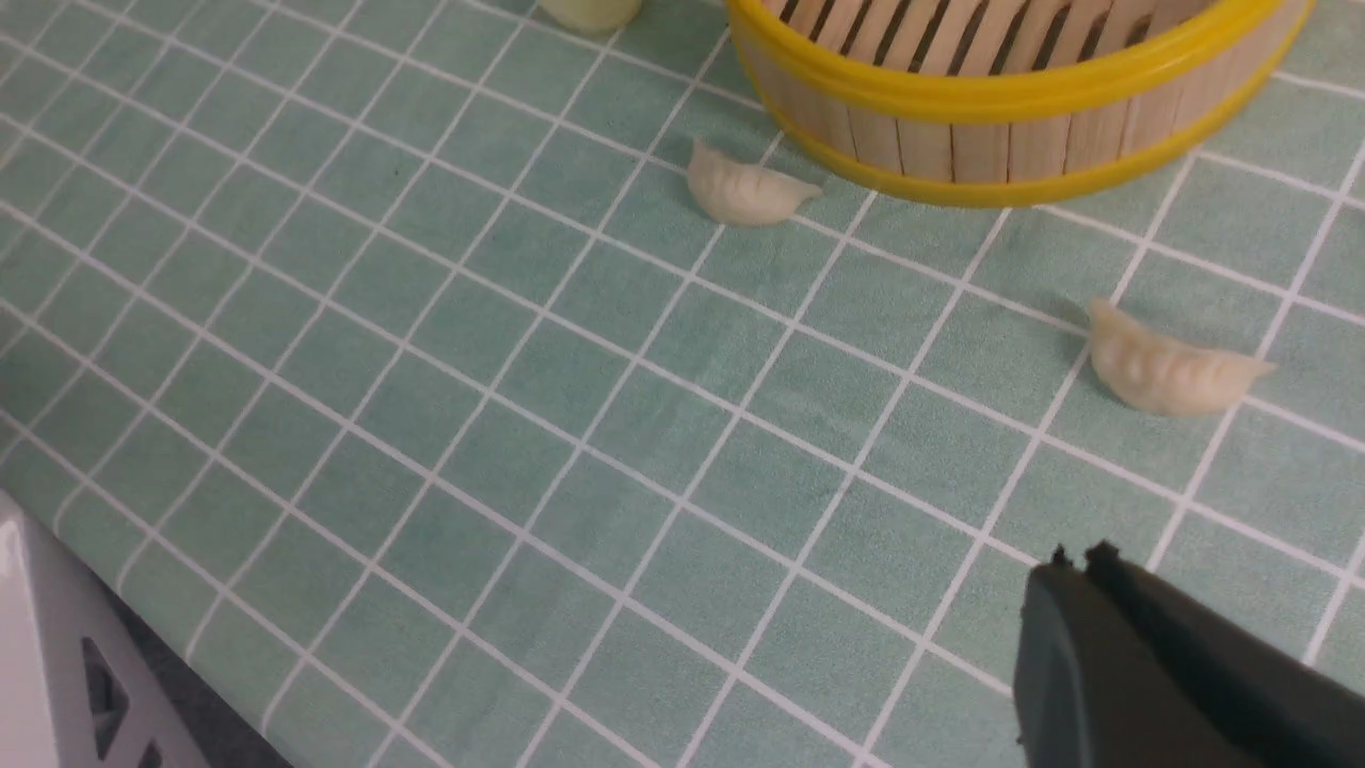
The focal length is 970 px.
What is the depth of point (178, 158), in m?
0.500
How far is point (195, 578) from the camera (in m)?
0.405
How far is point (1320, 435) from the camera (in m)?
0.307
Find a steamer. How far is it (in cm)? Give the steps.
Location: (1013, 128)
Endpoints: (765, 104), (1247, 104)
Size in pixels = 1247 - 765 = 482 px
Real size ~ 17.3 cm
Distance = focal length * real size / size in pixels = 970 * 17.3 / 482 = 34.8 cm
